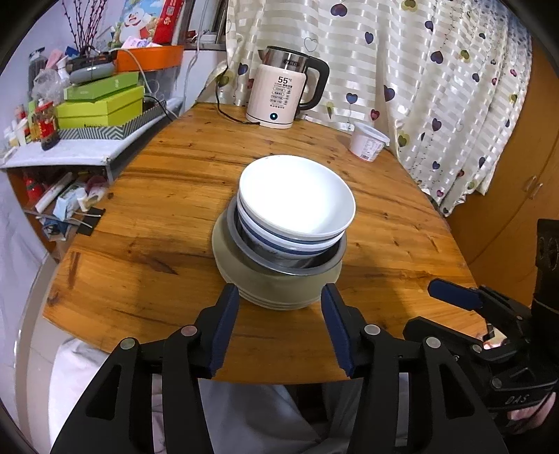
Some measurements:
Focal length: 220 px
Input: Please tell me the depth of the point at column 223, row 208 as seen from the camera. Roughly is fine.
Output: 30cm
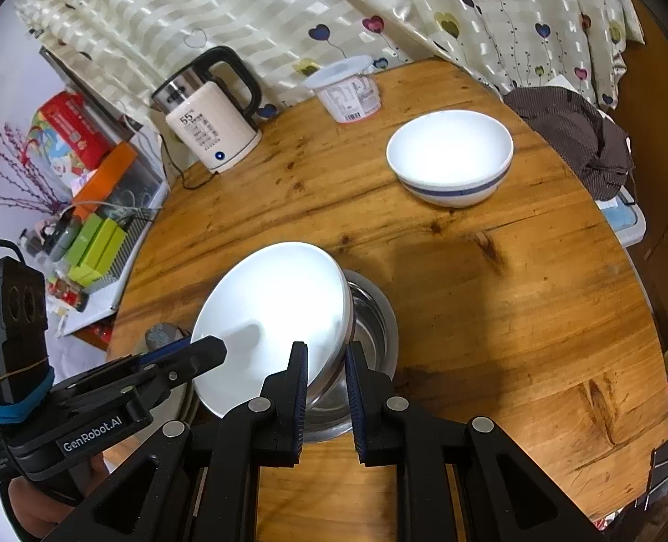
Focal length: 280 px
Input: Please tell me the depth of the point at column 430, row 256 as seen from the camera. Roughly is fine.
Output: 23cm
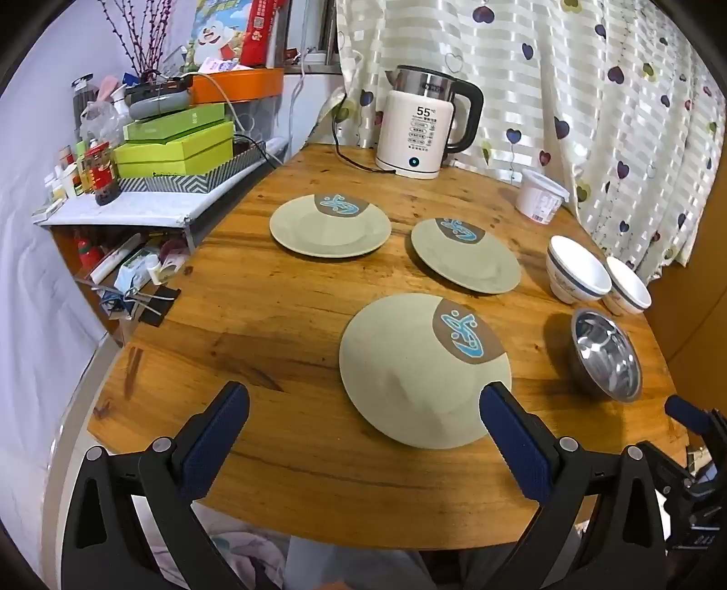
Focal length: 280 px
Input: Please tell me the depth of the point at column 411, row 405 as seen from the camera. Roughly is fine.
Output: 20cm
